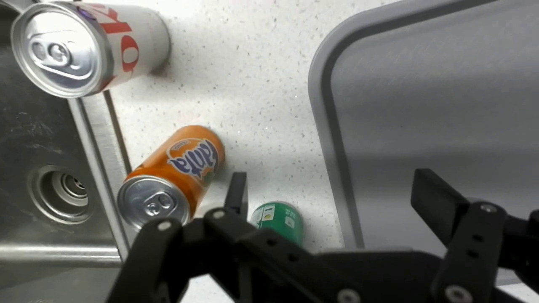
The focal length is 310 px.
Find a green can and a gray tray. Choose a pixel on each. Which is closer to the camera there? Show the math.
Green can: at (276, 216), depth ≈ 30.2 cm
Gray tray: at (423, 74), depth ≈ 26.5 cm
Compare the depths: 26.5 < 30.2
Closer to the camera: gray tray
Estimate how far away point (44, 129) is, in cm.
47.4
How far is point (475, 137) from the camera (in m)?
0.282
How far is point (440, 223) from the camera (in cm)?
13.3
